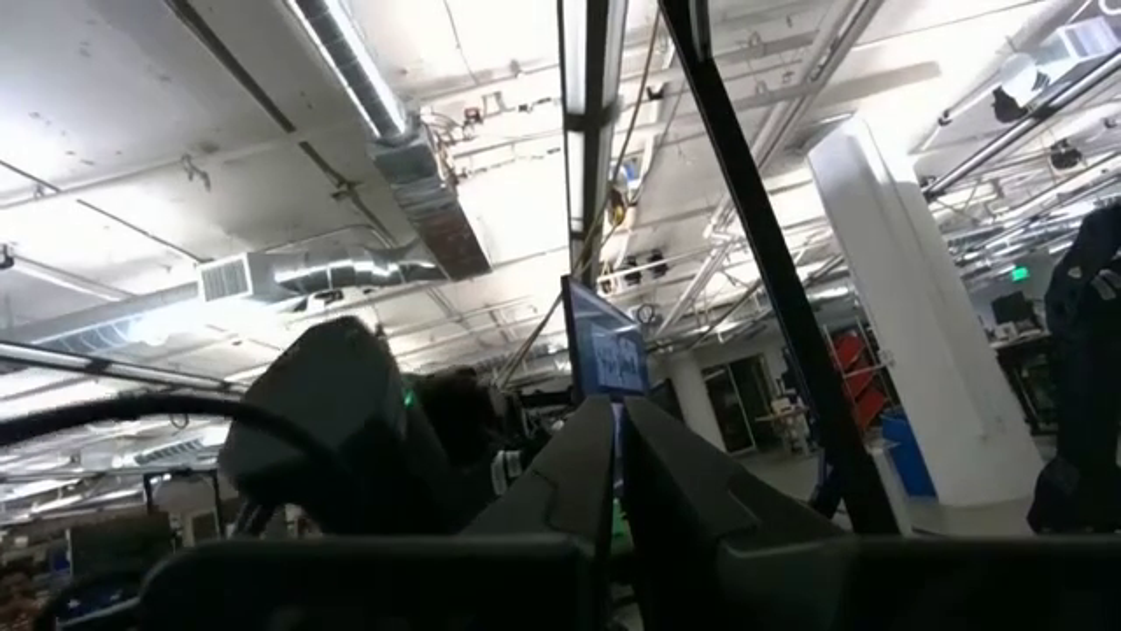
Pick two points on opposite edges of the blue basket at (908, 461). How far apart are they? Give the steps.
Actual span ≈ 59.1 cm
Edge pixels: (889, 414), (922, 497)
Span in pixels = √((922 - 889)² + (497 - 414)²) = 89 px
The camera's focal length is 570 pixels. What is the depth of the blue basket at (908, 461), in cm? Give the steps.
Depth = focal length · actual span / span in pixels = 570 · 59.1 / 89 = 378.5 cm
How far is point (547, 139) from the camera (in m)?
3.185
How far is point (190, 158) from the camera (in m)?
2.761
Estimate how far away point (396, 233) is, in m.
3.815
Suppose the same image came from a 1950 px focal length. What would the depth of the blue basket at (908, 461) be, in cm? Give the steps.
Depth = focal length · actual span / span in pixels = 1950 · 59.1 / 89 = 1294.9 cm
